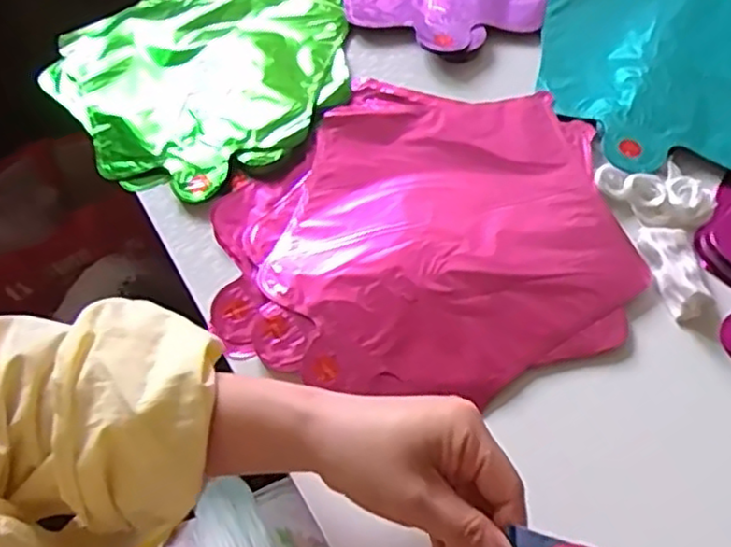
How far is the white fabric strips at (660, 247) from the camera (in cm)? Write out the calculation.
Opposite edges: (608, 162), (697, 318)
Physical span ≈ 11.5 cm
Apparent span = √((697 − 608)² + (318 − 162)²) = 180 px
Focal length ≈ 690 px
Distance from the camera = focal length × physical span / apparent span = 690 × 11.5 / 180 = 44.1 cm
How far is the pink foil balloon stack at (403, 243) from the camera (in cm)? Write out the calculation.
Opposite edges: (222, 248), (637, 251)
Physical span ≈ 28.0 cm
Apparent span = √((637 − 222)² + (251 − 248)²) = 415 px
Distance from the camera = focal length × physical span / apparent span = 690 × 28.0 / 415 = 46.6 cm
